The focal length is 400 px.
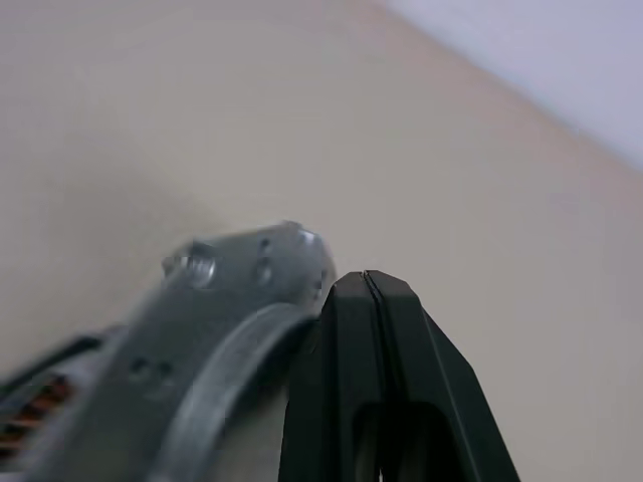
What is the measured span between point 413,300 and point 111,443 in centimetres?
6.4

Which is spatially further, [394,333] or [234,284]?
[234,284]

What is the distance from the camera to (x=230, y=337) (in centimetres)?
8.2

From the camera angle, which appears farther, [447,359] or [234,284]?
[234,284]

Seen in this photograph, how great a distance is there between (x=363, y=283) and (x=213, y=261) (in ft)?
0.12

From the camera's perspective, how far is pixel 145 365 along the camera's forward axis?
0.08m

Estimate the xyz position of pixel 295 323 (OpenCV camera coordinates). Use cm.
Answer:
(-0.5, 1.9, 8.9)

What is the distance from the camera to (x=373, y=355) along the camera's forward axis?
6.4 centimetres

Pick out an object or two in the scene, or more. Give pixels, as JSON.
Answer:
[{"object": "raised lid", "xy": [216, 302]}]

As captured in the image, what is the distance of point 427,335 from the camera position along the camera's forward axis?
6.7 centimetres

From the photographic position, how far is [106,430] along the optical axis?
0.08 m

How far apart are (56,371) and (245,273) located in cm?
8.6

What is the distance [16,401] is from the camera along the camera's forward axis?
12.6 centimetres

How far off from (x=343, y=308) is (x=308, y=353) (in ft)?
0.04

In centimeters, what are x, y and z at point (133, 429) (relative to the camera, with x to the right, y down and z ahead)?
(-3.5, 3.6, 7.5)

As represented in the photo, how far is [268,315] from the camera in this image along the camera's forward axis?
0.09 m

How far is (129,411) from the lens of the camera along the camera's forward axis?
3.02 inches

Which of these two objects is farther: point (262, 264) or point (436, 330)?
point (262, 264)
